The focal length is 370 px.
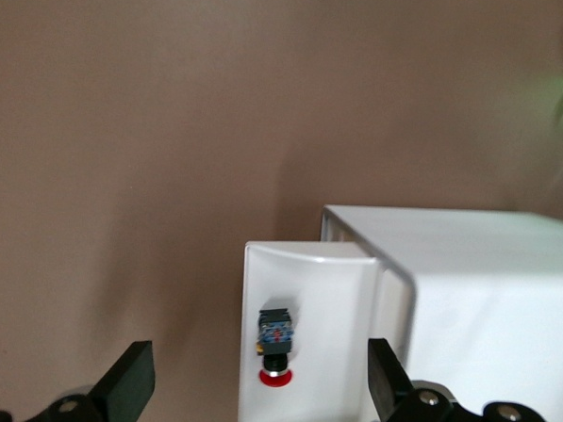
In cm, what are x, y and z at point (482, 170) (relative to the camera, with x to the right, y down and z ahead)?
(32.0, -6.5, 57.5)

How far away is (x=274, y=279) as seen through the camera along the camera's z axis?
1.305ft

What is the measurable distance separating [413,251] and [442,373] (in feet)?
0.35

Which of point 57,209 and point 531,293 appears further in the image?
point 57,209

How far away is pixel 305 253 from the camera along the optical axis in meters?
0.36

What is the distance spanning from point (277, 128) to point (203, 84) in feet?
0.38

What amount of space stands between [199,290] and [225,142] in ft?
0.74

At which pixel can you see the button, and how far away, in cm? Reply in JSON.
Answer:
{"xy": [276, 342], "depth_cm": 38.4}

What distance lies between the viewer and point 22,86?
45.1 cm

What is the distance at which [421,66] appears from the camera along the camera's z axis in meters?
0.52

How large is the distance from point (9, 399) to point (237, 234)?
1.400ft

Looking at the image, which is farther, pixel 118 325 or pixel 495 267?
pixel 118 325

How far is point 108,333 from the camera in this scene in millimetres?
547

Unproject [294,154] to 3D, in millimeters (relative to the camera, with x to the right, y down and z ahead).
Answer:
(19, -80, 523)

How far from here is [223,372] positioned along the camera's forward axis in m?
0.59

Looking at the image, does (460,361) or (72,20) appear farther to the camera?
(72,20)

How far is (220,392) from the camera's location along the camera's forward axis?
0.60 metres

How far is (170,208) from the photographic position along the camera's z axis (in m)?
0.52
